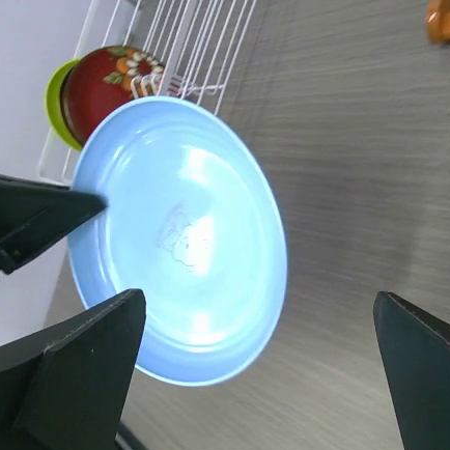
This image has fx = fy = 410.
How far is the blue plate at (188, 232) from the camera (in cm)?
26.3
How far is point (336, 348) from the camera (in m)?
0.36
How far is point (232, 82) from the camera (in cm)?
54.4
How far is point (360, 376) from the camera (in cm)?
34.4
